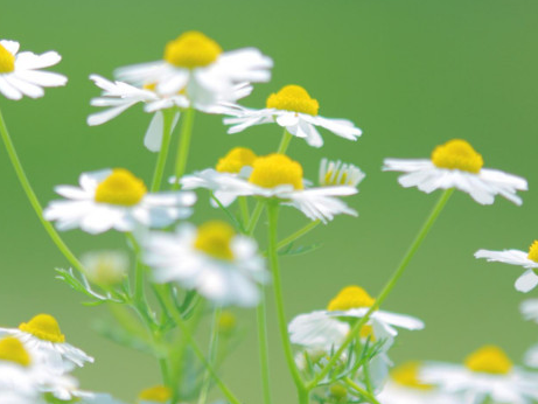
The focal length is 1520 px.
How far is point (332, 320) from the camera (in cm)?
24.2
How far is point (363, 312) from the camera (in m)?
0.231
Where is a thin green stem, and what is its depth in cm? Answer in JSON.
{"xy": [25, 181], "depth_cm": 22.2}
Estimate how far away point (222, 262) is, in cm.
17.6
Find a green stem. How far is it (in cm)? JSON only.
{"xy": [388, 286], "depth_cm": 20.8}
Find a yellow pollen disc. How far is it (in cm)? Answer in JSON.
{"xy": [191, 50], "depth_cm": 19.9}
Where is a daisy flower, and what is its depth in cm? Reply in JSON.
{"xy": [198, 69], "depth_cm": 19.9}
